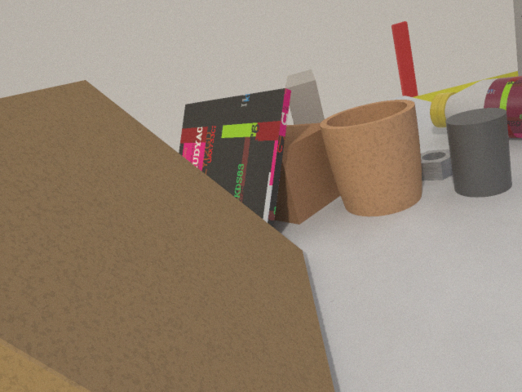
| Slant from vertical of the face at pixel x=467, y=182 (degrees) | 0° |
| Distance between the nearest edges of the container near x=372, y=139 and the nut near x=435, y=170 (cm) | 0.8 centimetres |
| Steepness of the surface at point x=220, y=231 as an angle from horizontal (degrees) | 56° |
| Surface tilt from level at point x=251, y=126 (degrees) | 59° |
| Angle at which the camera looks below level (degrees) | 19° |
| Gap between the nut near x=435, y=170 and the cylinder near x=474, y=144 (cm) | 1.3 centimetres |
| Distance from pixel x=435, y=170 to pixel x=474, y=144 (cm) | 5.1 centimetres |
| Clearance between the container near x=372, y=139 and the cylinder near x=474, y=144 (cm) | 1.6 centimetres |
